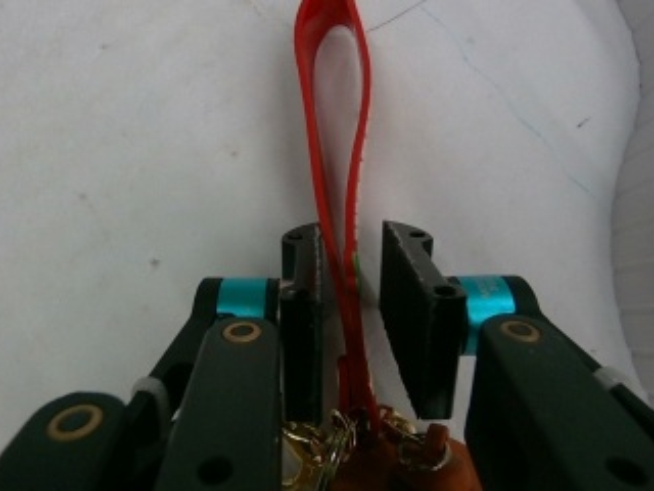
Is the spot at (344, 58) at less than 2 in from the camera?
no
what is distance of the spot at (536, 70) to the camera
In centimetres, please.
12.4
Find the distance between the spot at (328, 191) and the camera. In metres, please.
0.116
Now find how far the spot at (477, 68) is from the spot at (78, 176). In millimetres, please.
111
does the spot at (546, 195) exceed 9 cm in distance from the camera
yes
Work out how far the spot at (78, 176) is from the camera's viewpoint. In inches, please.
4.4
